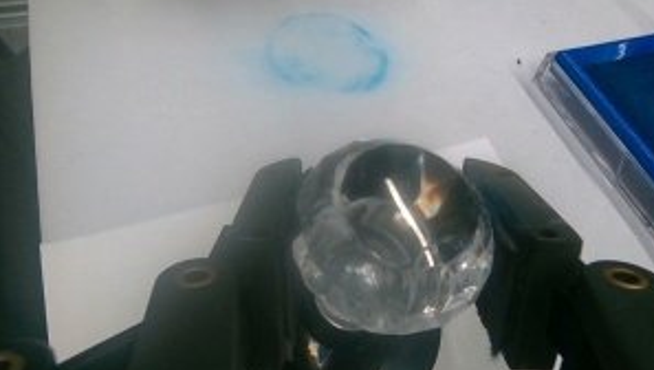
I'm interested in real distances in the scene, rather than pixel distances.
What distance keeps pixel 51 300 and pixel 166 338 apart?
0.087m

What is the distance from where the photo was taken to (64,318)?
4.97 inches

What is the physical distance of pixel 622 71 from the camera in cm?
18.6

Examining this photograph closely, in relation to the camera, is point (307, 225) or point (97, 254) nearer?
point (307, 225)

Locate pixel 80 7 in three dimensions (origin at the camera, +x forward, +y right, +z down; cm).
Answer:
(18.9, -9.6, -6.9)

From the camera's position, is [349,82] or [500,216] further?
[349,82]

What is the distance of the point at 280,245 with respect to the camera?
0.264 ft

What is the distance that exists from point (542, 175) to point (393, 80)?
6.7cm

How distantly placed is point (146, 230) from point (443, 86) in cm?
12.2

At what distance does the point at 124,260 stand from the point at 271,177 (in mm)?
64

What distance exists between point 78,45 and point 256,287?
0.479 ft

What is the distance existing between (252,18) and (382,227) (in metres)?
0.145

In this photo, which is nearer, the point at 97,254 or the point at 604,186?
the point at 97,254

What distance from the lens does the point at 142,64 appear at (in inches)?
6.97

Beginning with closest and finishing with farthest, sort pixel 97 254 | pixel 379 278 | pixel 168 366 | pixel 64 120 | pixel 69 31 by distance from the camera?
pixel 168 366 < pixel 379 278 < pixel 97 254 < pixel 64 120 < pixel 69 31

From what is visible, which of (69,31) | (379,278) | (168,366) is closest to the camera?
(168,366)

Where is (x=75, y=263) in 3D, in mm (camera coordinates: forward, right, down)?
(134, -69, 22)

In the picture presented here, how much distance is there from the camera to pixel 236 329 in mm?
62

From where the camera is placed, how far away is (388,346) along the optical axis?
0.103 meters

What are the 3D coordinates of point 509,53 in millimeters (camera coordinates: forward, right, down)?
(205, 80, -57)

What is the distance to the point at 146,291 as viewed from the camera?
132 millimetres

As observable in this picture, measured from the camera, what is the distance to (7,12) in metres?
1.040

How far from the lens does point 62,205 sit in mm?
143
